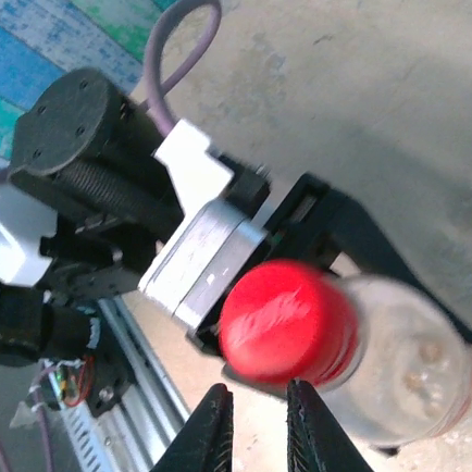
how much further does the gripper need to advance to be level with the bottle @ (326, 323)
I need it in metres.
Answer:
0.015 meters
Robot, is the red cap under 0.008 meters from your finger tips?
Options: No | Yes
Answer:
No
Looking at the wrist feed, should the fingers be moved up or down to point at the bottle @ (326, 323)?
Options: down | up
Answer:
up
For alignment with the bottle @ (326, 323), would you move the gripper left or right?
Options: left | right
Answer:
right
